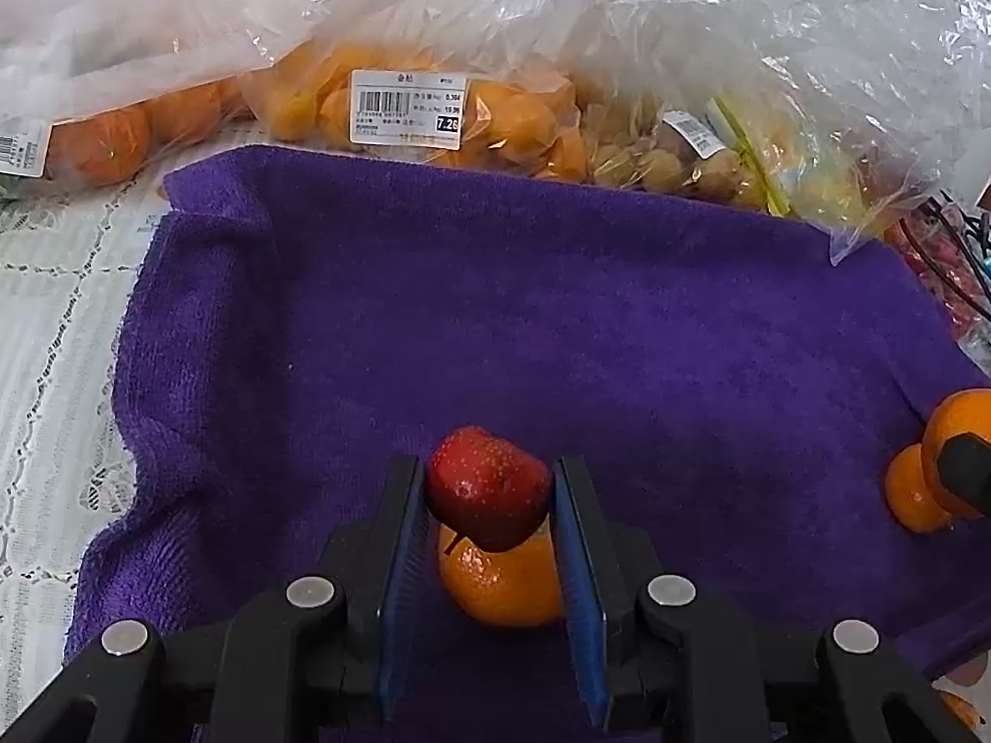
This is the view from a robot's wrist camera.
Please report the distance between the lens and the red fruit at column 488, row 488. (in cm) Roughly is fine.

Roughly 11 cm

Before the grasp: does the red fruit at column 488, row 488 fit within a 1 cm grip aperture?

No

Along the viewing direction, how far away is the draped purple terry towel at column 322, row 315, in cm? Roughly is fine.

Roughly 21 cm

